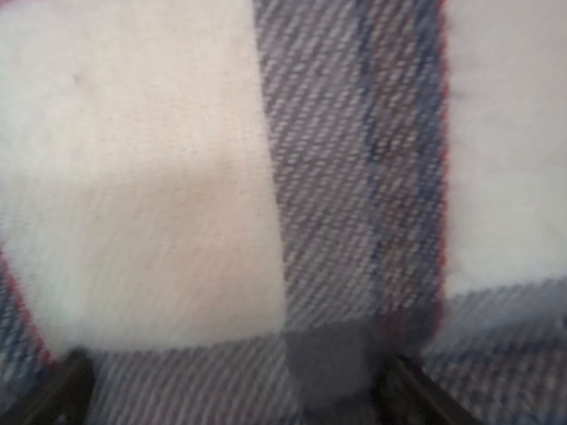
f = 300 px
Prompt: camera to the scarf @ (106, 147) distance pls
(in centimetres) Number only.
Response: 7

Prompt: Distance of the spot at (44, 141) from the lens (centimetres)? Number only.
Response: 7

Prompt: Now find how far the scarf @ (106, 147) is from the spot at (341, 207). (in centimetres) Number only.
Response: 6

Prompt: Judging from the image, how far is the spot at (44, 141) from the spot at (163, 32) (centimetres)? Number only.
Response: 4

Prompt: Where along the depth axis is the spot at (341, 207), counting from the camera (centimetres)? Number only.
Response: 8

